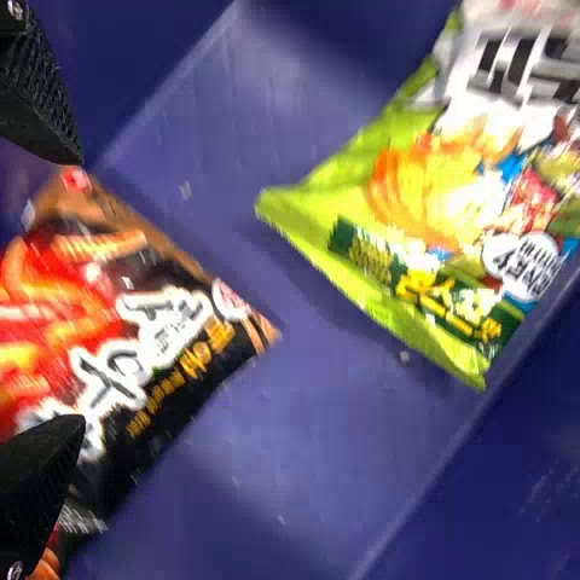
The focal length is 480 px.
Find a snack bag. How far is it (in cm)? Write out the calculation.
Pixel: (452, 210)
Edge pixels: (400, 91), (577, 246)
Apparent size = √((577 − 400)² + (246 − 91)²) = 235 px
Actual size ≈ 15.0 cm
Depth = focal length × actual size ÷ apparent size = 480 × 15.0 ÷ 235 = 30.6 cm
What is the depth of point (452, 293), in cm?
28.1
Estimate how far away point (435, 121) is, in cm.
29.5
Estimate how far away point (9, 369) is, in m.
0.267
